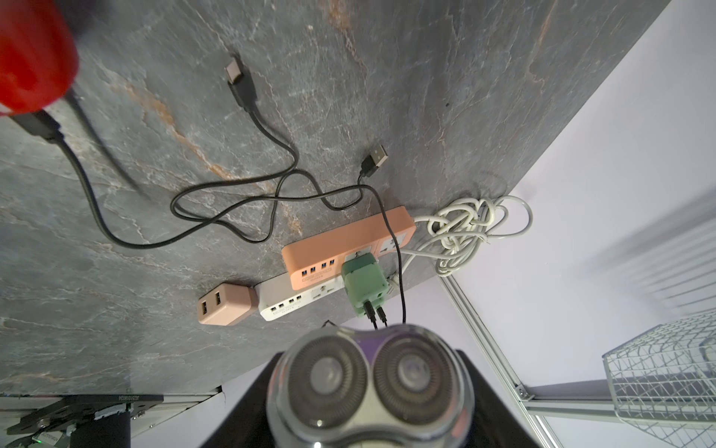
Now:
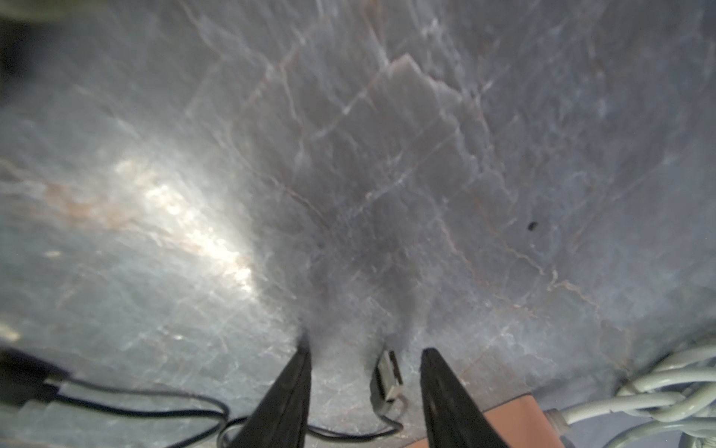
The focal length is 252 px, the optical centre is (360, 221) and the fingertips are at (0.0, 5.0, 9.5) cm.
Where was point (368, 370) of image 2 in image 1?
[362, 159]
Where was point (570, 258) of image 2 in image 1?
[449, 127]
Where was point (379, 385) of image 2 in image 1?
[371, 162]
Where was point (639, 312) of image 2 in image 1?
[454, 169]
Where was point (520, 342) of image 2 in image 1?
[416, 168]
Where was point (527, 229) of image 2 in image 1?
[445, 105]
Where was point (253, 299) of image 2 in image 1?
[354, 92]
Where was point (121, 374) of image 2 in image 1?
[276, 111]
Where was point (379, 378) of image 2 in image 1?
[372, 159]
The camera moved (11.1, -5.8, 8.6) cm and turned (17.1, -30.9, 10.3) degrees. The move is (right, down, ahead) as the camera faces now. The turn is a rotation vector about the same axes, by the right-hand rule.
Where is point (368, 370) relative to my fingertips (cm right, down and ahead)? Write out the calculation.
Match in image 1: (362, 159)
Lens distortion: small, but non-square pixels can throw off triangulation
Depth ≈ 11.0 cm
Right of the camera ≈ 0.3 cm
Down from the camera ≈ 6.1 cm
Offset = (right, down, depth) - fingertips = (0.3, 6.1, 11.0) - (0.0, 5.0, 9.5) = (0.3, 1.1, 1.5) cm
If I closed now, would that point be between the fingertips? maybe
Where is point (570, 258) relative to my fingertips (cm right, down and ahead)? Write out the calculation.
Match in image 1: (449, 127)
Lens distortion: small, but non-square pixels can throw off triangulation
Depth ≈ 10.0 cm
Right of the camera = (x - centre x) * depth / focal length = (570 - 360) * 10.0 / 252 = 8.3 cm
Down from the camera = (y - centre y) * depth / focal length = (258 - 221) * 10.0 / 252 = 1.5 cm
Offset = (right, down, depth) - fingertips = (8.3, 1.5, 10.0) - (0.0, 5.0, 9.5) = (8.3, -3.5, 0.5) cm
If I closed now, would that point be between the fingertips? no
